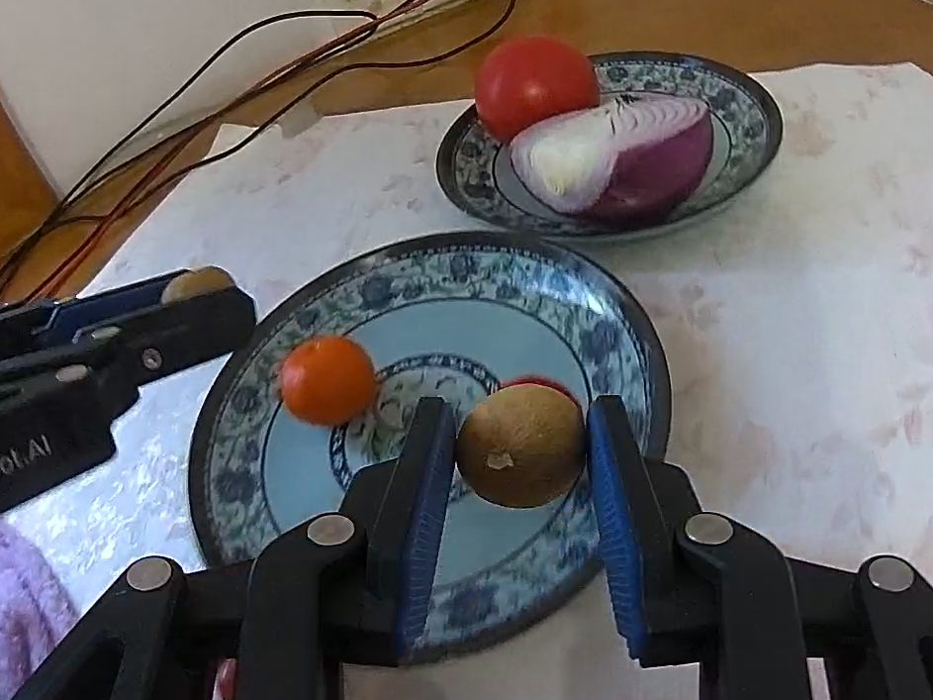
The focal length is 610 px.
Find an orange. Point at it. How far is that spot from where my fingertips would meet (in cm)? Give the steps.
Where the fingertips would meet: pixel (525, 429), depth ≈ 12.9 cm
Orange: pixel (327, 378), depth ≈ 19.9 cm
Forward = object depth - fingertip depth = 19.9 - 12.9 = 7.0 cm
Right of the fingertips ≈ -6.7 cm
Down from the fingertips ≈ 0.4 cm
Distance = √(forward² + right² + down²) = √(7.0² + (-6.7)² + 0.4²) = 9.7 cm
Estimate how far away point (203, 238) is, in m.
0.352
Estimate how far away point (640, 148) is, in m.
0.212
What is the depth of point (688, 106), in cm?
23.2
